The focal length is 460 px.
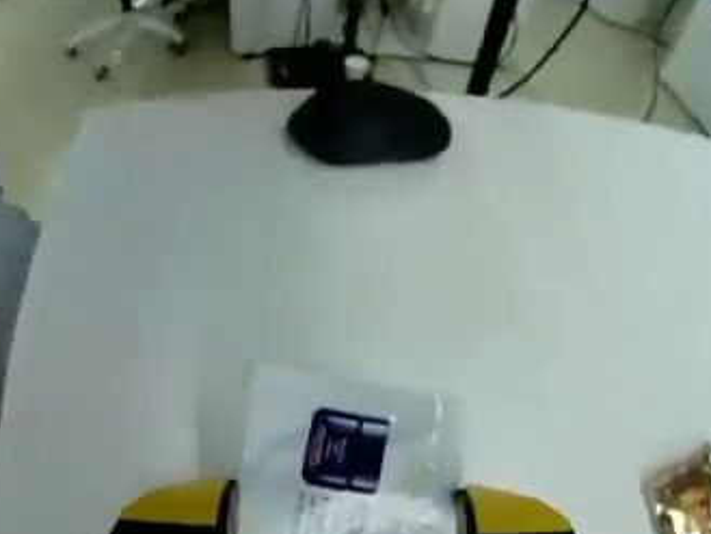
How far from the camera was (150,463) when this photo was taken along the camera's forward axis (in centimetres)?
16.0

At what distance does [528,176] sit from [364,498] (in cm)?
24.5

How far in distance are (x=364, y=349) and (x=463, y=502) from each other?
105 millimetres

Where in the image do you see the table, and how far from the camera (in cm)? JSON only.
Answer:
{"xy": [593, 299], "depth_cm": 23.9}

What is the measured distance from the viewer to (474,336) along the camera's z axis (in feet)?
0.707

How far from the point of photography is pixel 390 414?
0.407 feet

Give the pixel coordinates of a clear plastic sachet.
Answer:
(344, 472)

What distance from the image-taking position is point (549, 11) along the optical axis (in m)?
2.516

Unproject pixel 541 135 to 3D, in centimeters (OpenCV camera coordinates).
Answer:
(14.4, -10.2, 32.5)

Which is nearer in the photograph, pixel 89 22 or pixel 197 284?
pixel 197 284

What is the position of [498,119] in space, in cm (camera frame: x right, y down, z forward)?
(10.9, -11.2, 32.6)

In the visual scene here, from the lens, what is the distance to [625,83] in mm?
2089

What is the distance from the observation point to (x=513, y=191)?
280mm

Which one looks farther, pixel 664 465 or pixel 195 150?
pixel 195 150

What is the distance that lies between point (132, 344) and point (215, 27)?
202.5 centimetres

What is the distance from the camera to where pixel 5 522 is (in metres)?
0.129

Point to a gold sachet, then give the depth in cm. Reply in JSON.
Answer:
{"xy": [683, 511], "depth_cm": 16.7}

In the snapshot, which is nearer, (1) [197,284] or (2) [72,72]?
(1) [197,284]

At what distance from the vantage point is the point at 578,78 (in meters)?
1.981

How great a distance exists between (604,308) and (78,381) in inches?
10.87
